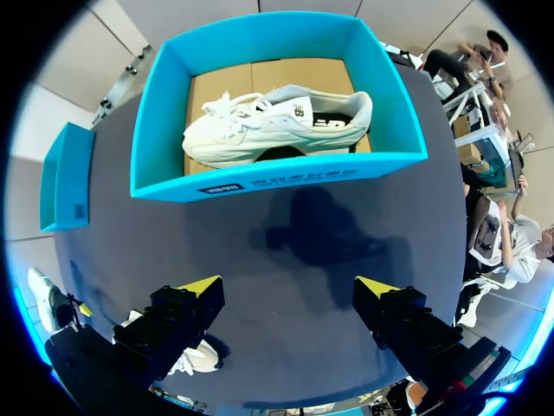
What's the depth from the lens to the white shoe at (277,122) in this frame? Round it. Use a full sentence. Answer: The distance between the lens and the white shoe at (277,122) is 19 centimeters.
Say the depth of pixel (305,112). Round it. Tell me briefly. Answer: The range from the camera to pixel (305,112) is 20 centimeters.
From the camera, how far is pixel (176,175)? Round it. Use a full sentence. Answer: Seen from the camera, pixel (176,175) lies at a depth of 27 centimeters.
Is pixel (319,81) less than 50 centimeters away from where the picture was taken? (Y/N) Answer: Y
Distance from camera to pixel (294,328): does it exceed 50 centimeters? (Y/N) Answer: N
